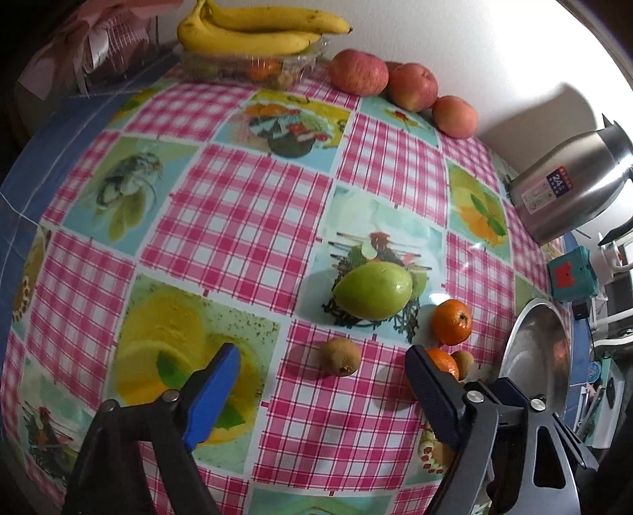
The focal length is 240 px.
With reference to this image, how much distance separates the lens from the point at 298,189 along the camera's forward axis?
19.2cm

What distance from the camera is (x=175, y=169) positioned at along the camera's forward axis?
0.560 ft

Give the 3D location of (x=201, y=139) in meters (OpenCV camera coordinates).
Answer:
(-0.113, -0.132, 0.183)

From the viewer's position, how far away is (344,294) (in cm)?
15.2

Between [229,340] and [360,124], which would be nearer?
[229,340]

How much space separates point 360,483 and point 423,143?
0.367 metres

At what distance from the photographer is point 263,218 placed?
179mm

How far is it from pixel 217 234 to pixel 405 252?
0.154 m

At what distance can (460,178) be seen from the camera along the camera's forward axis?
10.02 inches

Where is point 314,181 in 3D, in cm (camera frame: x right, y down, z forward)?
(-0.5, -8.4, 19.8)

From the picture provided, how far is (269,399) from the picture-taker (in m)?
0.145

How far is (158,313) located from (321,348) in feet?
0.380

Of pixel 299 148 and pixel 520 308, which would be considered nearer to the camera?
pixel 299 148

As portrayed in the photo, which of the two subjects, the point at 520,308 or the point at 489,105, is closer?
the point at 520,308

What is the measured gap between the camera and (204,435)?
58 millimetres

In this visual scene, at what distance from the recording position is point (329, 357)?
143 millimetres

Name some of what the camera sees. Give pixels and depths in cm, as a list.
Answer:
- green fruit [372,291]: 14.8 cm
- small kiwi [340,357]: 14.2 cm

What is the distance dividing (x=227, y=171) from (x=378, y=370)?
0.661 feet
